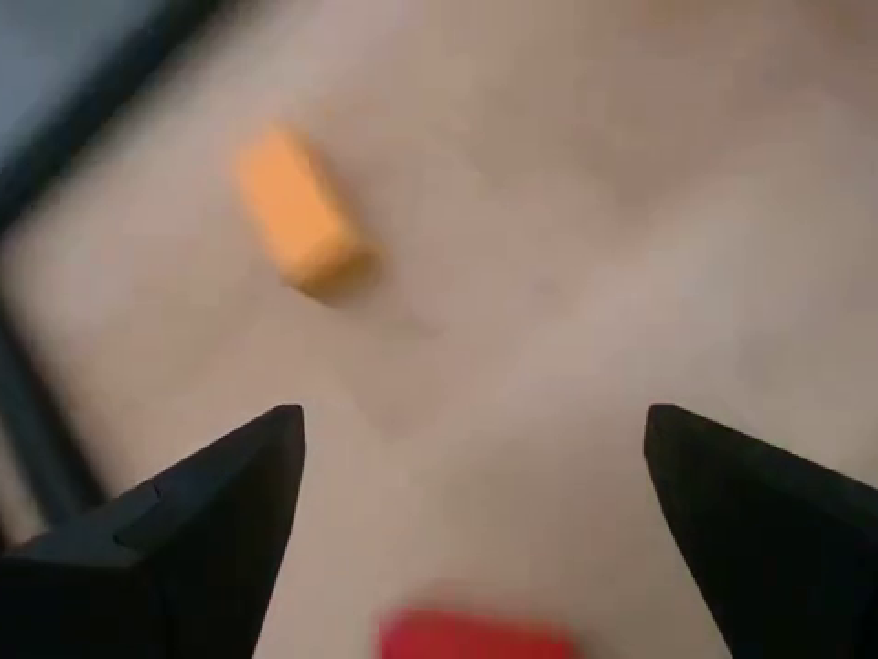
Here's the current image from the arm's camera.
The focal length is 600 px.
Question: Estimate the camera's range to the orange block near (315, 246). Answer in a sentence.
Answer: I'd say 21.2 centimetres.

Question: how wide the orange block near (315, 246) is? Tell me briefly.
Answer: Approximately 3.1 centimetres.

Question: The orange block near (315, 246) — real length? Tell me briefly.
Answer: Around 6.3 centimetres long.

